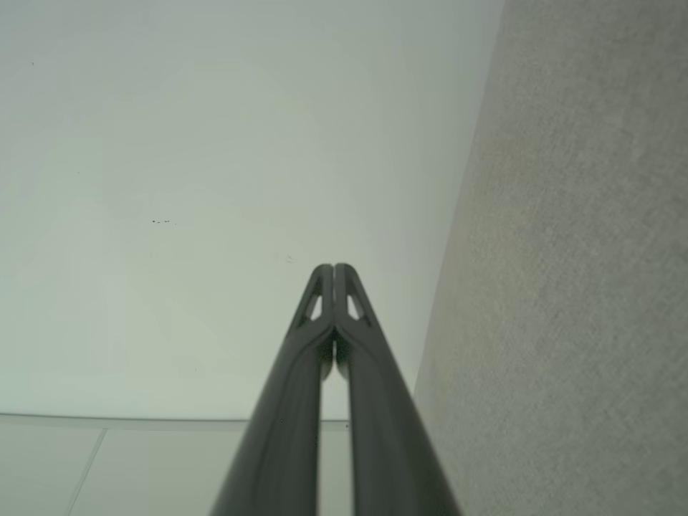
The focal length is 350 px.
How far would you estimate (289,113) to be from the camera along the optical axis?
553 mm

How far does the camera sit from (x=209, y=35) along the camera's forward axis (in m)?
0.490

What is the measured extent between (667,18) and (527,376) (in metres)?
0.209

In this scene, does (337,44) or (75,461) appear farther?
(75,461)

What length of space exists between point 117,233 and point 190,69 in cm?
34.3

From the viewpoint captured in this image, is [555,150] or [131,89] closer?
[555,150]

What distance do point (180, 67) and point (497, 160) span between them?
48.0 centimetres

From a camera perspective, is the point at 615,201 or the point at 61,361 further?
the point at 61,361

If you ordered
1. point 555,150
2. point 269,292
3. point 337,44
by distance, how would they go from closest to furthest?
point 555,150 → point 337,44 → point 269,292

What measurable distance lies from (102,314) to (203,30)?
629mm

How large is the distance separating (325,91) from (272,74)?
0.083 meters

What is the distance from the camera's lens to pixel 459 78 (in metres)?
0.527

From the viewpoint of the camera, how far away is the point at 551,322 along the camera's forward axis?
0.718ft

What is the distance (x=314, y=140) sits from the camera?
0.577 meters

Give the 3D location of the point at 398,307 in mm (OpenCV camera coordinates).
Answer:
(120, 108, 777)

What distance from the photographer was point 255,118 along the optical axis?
555 mm

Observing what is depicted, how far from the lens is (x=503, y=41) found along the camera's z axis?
298mm

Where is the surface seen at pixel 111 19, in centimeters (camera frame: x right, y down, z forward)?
(-33.6, -34.5, 47.5)

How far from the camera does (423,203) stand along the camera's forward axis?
0.641 m

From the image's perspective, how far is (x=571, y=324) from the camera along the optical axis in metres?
0.201

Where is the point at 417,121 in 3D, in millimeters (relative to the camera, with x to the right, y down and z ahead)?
(117, -219, 563)

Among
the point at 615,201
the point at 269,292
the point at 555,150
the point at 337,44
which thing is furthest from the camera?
the point at 269,292

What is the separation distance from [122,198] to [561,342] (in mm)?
684
